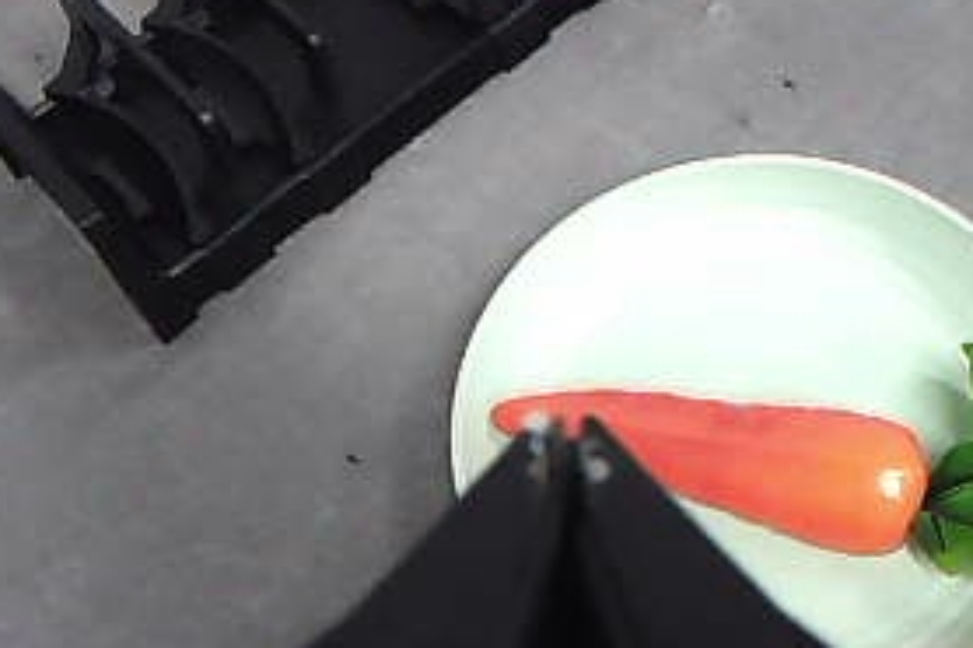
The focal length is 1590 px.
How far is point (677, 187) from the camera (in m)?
0.550
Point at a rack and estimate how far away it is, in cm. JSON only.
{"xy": [194, 131], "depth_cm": 59.1}
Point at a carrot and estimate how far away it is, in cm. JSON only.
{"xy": [806, 471], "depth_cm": 47.2}
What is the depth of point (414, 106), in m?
0.608
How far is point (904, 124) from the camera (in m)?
0.595
